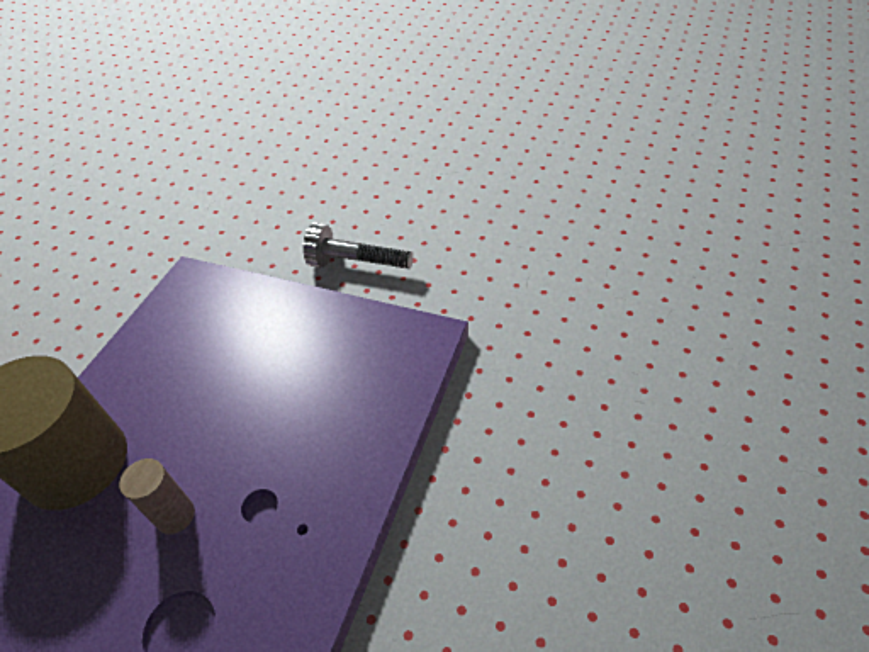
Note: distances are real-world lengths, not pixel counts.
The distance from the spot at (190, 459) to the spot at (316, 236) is 13.1 centimetres.
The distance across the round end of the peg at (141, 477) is 1.5 centimetres.
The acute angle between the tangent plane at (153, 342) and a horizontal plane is 0°.
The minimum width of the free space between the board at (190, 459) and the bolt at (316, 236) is 1.6 centimetres.
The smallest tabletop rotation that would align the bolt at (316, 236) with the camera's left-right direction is 16°.
